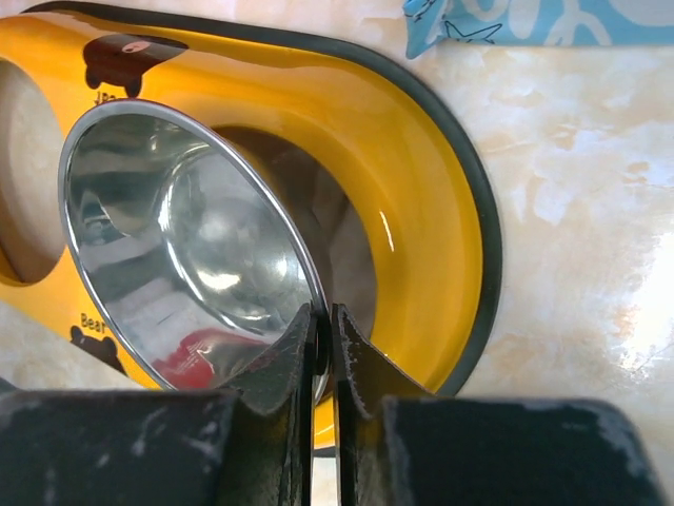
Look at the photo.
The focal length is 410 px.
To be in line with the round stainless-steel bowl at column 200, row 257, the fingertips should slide 66 mm to the left.
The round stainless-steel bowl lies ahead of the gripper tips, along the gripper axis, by 55 mm.
